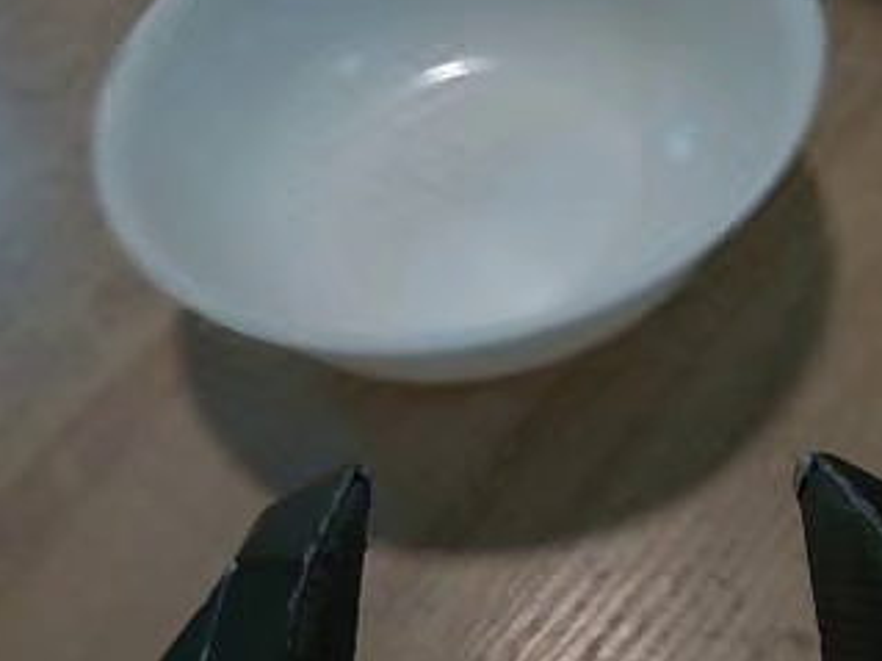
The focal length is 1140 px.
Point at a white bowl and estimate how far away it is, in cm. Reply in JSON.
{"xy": [449, 112], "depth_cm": 26.7}
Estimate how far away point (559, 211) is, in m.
0.248
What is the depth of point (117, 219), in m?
0.217
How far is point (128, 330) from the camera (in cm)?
26.3
